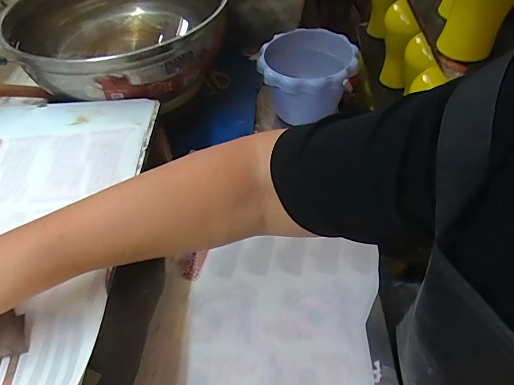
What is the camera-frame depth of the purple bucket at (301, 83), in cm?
65.7
